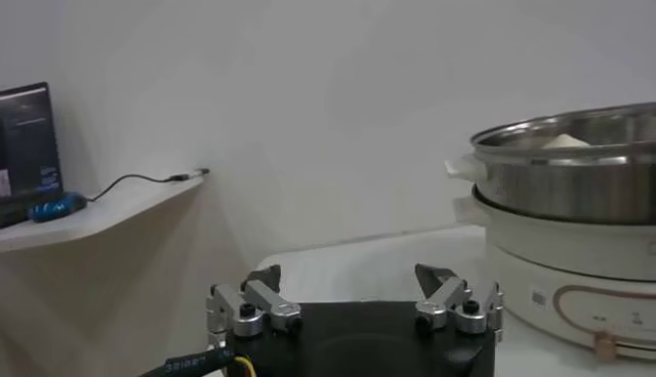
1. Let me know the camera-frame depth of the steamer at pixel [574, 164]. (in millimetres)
299 millimetres
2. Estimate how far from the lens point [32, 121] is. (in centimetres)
72.0 centimetres
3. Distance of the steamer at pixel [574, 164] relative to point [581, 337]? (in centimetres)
18.0 centimetres
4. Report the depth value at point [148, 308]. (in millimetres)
848 millimetres
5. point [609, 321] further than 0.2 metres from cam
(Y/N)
Y
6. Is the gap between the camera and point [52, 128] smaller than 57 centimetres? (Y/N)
N
